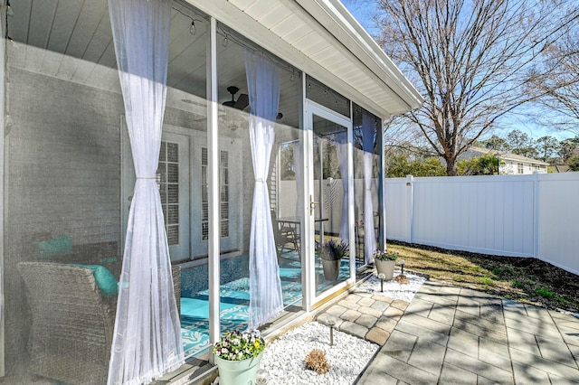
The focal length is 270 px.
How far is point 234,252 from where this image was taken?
2258 millimetres

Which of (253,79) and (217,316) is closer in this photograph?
(217,316)

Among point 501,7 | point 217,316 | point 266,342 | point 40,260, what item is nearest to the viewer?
point 40,260

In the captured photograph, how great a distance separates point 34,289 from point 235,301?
52.4 inches

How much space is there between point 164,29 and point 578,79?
347 inches

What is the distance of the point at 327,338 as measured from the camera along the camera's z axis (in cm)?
240

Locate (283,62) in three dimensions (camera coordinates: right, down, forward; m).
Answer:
(-0.06, -1.25, 2.60)

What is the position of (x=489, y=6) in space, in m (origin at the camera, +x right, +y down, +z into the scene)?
(5.64, -5.24, 7.58)

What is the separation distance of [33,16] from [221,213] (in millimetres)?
1621

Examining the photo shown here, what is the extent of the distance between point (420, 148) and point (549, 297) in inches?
289

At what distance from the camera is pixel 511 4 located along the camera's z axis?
7.32 meters

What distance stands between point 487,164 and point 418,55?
5141mm

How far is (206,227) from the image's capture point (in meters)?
1.95

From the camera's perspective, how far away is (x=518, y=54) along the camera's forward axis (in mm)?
7629

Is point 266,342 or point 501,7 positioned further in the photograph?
point 501,7

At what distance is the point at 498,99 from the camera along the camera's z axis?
814cm

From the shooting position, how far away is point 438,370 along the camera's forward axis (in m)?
1.99

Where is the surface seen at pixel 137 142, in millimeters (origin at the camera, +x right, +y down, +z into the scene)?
(-891, -295, 1582)

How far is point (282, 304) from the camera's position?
2514 millimetres

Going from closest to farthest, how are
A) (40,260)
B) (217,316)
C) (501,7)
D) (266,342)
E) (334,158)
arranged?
(40,260) < (217,316) < (266,342) < (334,158) < (501,7)

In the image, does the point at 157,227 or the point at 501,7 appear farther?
the point at 501,7

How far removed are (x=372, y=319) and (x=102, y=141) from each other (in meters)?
2.80

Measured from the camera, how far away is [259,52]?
2.36 m
